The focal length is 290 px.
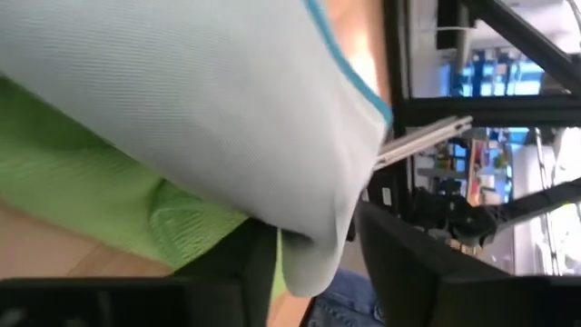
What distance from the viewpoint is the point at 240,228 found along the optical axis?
0.272 feet

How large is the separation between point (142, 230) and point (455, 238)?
0.592 metres

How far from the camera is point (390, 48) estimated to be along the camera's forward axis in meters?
0.393

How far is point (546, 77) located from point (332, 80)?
374 millimetres

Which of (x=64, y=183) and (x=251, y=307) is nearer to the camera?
(x=251, y=307)

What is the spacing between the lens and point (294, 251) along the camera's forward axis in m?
0.110

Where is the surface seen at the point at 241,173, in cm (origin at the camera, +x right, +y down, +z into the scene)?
(-1.4, 0.2, 8.3)

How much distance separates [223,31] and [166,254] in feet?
0.302

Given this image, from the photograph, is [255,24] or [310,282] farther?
[310,282]

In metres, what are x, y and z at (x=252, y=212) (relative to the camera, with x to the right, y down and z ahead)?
(-0.013, 0.014, 0.092)

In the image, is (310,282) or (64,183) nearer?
(64,183)

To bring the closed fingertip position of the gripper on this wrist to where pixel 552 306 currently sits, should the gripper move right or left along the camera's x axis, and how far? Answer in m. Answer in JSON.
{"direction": "right", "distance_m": 0.022}

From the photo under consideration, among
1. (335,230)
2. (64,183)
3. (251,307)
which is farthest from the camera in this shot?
(335,230)

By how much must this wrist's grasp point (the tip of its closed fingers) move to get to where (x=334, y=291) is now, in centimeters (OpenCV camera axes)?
(3.1, 10.4, 18.0)

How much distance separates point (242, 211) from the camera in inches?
3.62

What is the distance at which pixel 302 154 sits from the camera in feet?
0.304

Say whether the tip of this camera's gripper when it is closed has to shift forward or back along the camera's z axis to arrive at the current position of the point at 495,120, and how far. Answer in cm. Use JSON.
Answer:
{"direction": "forward", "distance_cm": 27.8}

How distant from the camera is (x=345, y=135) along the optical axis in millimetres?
109

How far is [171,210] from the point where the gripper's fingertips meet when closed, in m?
0.058

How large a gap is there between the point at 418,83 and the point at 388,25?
121 mm

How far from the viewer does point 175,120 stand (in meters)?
0.069

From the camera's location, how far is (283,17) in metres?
0.087

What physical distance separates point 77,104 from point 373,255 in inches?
3.42

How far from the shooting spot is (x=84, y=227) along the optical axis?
9.5 centimetres

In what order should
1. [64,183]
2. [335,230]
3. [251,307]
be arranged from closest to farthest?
[251,307] < [64,183] < [335,230]

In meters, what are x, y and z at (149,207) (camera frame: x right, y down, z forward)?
(-0.055, 0.016, 0.112)

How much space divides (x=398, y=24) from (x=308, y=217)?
36.1 cm
